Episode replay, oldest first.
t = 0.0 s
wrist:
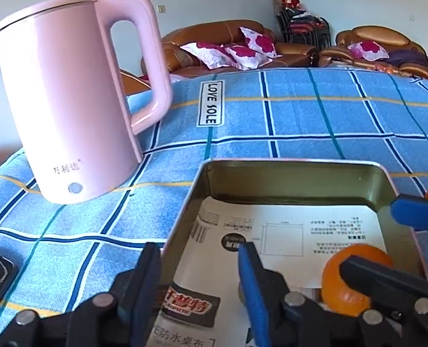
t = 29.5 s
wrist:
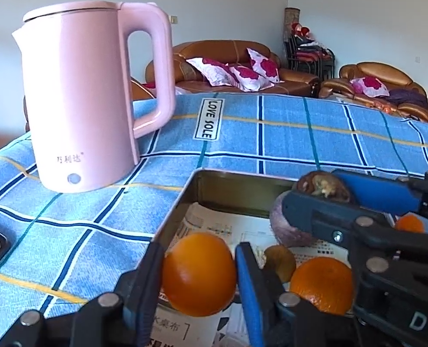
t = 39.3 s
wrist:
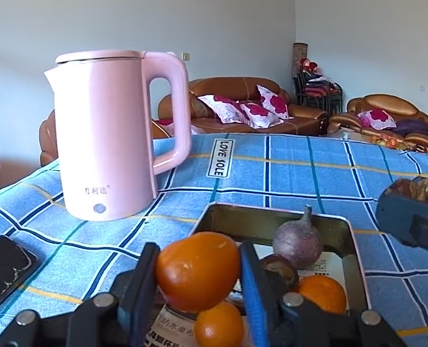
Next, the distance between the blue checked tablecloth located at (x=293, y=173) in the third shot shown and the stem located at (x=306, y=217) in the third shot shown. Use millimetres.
179
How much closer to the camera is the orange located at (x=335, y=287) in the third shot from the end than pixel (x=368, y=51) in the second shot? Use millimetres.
3151
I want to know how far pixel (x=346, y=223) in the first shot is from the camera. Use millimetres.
193
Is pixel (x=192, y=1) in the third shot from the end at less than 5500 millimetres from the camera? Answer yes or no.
Yes
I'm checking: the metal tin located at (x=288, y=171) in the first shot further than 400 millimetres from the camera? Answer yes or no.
No
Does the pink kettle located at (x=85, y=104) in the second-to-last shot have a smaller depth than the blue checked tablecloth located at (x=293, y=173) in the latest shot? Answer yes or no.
Yes
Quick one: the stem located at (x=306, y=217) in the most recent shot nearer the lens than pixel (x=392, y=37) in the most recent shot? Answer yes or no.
Yes
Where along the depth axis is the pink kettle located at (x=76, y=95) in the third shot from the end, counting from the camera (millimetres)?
224
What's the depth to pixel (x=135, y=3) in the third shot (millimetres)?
2049
